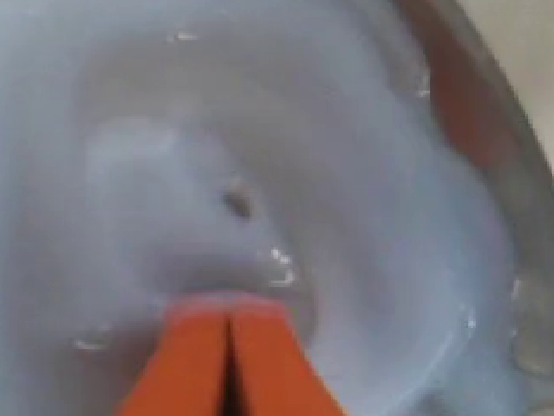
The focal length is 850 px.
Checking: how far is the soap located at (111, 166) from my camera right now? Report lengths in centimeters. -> Around 11.3 cm.
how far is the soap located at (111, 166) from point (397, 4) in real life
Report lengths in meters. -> The distance is about 0.047 m.
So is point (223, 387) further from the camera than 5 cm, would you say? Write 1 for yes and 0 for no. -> 1
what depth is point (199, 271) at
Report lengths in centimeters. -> That's 11.9 cm.
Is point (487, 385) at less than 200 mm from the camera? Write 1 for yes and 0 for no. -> 1
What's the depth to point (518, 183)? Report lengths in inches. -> Close to 5.3 in.
